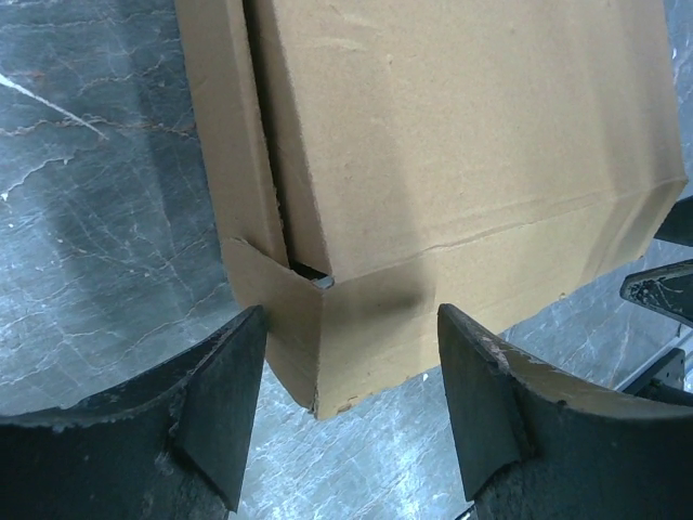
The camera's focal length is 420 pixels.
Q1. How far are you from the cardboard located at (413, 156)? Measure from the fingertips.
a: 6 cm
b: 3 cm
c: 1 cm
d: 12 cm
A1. a

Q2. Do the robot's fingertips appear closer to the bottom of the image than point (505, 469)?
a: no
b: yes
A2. a

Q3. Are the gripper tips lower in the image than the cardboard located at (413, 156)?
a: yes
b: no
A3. a

